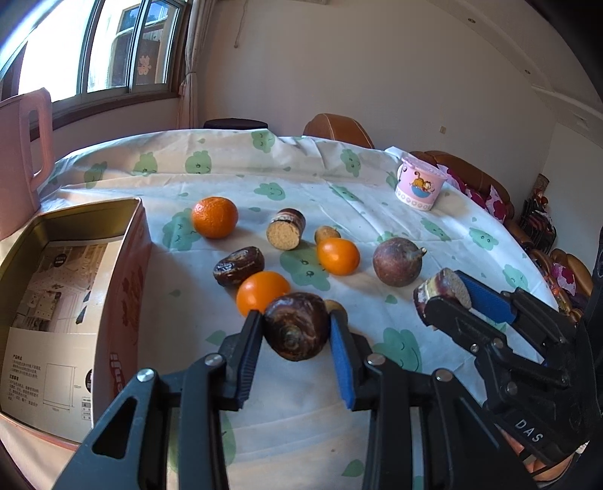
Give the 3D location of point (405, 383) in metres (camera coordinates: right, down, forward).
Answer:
(0.037, 0.042, 0.062)

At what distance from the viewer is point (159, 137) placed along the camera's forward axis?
308 mm

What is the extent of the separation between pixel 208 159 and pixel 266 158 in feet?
0.321

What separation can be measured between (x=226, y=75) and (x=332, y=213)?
2.452 metres

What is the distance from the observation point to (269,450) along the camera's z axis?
90 mm

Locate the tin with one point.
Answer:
(75, 264)

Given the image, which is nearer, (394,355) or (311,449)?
(311,449)

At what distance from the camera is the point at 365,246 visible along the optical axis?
251 mm

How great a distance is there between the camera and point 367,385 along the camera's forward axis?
6.8 centimetres

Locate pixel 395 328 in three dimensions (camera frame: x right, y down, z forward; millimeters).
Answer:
(82, 58, 170)

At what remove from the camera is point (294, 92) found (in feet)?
6.320

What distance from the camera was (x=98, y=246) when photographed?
16.9cm

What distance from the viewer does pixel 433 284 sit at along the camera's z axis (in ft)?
0.380

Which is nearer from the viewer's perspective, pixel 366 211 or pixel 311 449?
pixel 311 449

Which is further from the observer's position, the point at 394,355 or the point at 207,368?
the point at 394,355

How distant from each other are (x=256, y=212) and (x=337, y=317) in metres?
0.186

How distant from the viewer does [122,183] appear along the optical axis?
0.846 feet

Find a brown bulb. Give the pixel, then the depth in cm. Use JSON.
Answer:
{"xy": [296, 329], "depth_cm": 10.7}

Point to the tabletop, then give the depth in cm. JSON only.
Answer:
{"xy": [339, 196], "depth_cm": 34.9}

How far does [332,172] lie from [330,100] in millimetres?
2190
